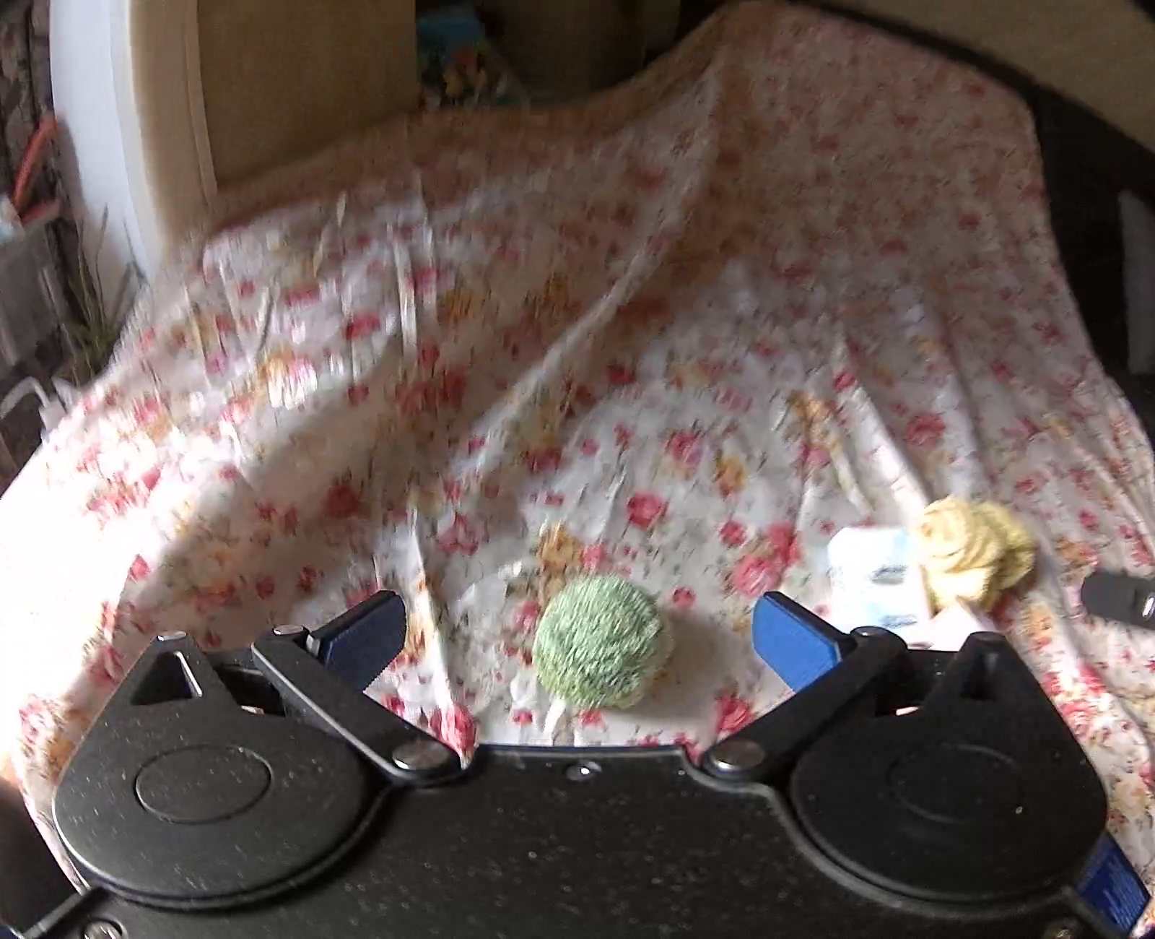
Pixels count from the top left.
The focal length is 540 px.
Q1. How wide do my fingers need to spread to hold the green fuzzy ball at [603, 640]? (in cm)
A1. 5.9 cm

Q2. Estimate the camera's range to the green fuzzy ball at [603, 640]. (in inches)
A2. 8.8 in

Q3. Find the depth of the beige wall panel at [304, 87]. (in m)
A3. 0.405 m

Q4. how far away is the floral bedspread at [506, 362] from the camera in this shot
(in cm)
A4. 37.1 cm

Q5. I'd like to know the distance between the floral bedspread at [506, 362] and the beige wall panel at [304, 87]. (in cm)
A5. 41.0 cm

